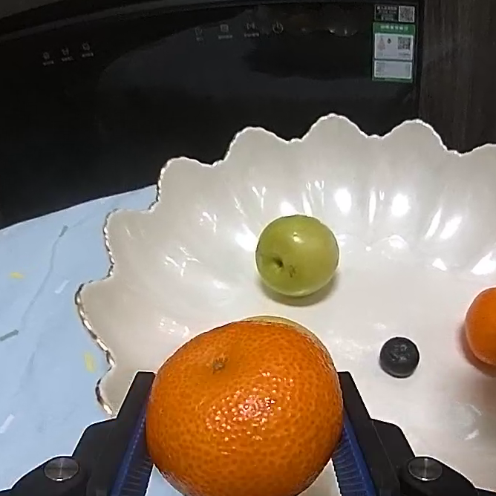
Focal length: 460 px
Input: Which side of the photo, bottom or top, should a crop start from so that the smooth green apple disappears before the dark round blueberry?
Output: top
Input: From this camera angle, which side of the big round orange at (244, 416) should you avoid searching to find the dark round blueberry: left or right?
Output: left
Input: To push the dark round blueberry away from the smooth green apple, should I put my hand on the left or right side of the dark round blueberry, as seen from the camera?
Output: left
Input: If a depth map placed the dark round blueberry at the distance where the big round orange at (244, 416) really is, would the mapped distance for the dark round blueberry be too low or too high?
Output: too low
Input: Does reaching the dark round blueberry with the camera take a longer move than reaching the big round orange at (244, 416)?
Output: yes
